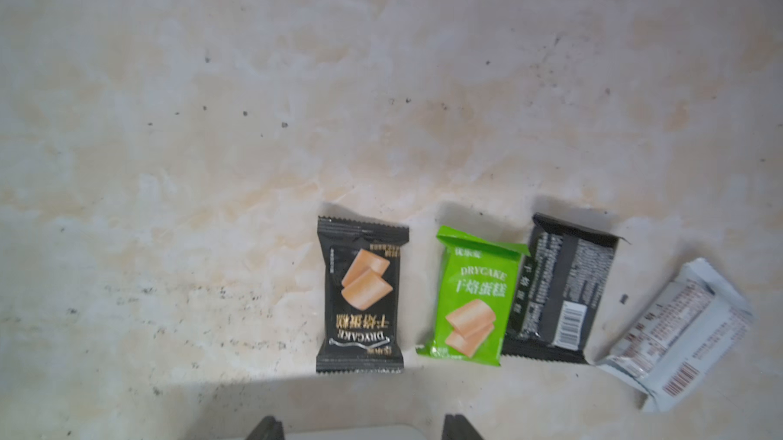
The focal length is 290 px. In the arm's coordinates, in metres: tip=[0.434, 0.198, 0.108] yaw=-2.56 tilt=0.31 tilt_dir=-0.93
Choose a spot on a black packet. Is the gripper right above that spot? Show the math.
Black packet: at (360, 346)
Spot straight below the gripper: (369, 320)
Error right in the image ≈ -0.005 m
Error up in the image ≈ -0.016 m
Image right, in the arm's axes = (cos(yaw), sin(yaw)) = (cos(-2.56), sin(-2.56)) = (-0.836, -0.549)
Image up, in the arm's axes = (-sin(yaw), cos(yaw)) = (0.549, -0.836)
Move = error right × image right + error up × image up = -0.005 × (-0.836, -0.549) + (-0.016) × (0.549, -0.836) = (-0.005, 0.016) m
New position = tip + move = (0.434, 0.198) + (-0.005, 0.016) = (0.429, 0.214) m
Distance to move = √((-0.005)² + 0.016²) = 0.017 m
Lined up (within 0.02 m)? 0.017 < 0.02, so yes
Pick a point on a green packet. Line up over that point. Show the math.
Green packet: at (479, 268)
Spot straight below the gripper: (369, 320)
Error right in the image ≈ 0.063 m
Error up in the image ≈ 0.029 m
Image right, in the arm's axes = (cos(yaw), sin(yaw)) = (cos(-2.56), sin(-2.56)) = (-0.836, -0.549)
Image up, in the arm's axes = (-sin(yaw), cos(yaw)) = (0.549, -0.836)
Move = error right × image right + error up × image up = 0.063 × (-0.836, -0.549) + 0.029 × (0.549, -0.836) = (-0.037, -0.059) m
New position = tip + move = (0.434, 0.198) + (-0.037, -0.059) = (0.397, 0.139) m
Distance to move = √((-0.037)² + (-0.059)²) = 0.070 m
Lined up before the move (within 0.02 m)? 0.070 ≥ 0.02, so no
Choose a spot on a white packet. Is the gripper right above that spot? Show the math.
White packet: at (698, 317)
Spot straight below the gripper: (369, 320)
Error right in the image ≈ 0.194 m
Error up in the image ≈ 0.003 m
Image right, in the arm's axes = (cos(yaw), sin(yaw)) = (cos(-2.56), sin(-2.56)) = (-0.836, -0.549)
Image up, in the arm's axes = (-sin(yaw), cos(yaw)) = (0.549, -0.836)
Move = error right × image right + error up × image up = 0.194 × (-0.836, -0.549) + 0.003 × (0.549, -0.836) = (-0.161, -0.109) m
New position = tip + move = (0.434, 0.198) + (-0.161, -0.109) = (0.273, 0.089) m
Distance to move = √((-0.161)² + (-0.109)²) = 0.194 m
Lined up (within 0.02 m)? 0.194 ≥ 0.02, so no
